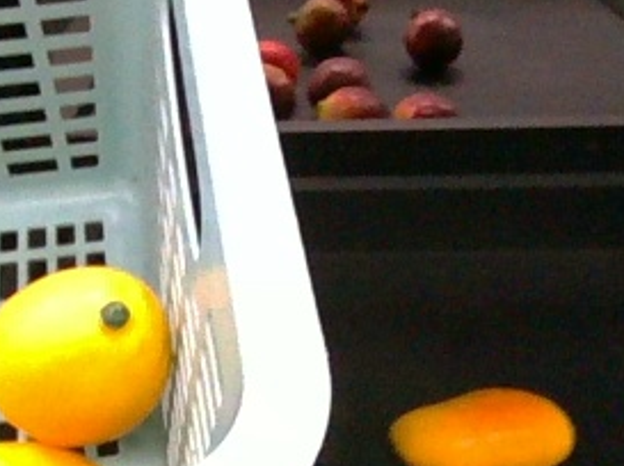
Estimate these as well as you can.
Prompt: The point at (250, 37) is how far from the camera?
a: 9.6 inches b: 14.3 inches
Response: a

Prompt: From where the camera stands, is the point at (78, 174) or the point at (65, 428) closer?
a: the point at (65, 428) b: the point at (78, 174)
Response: a

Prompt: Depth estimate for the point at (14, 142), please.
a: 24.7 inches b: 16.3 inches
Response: b

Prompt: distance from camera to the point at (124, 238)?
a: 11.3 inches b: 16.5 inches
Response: b

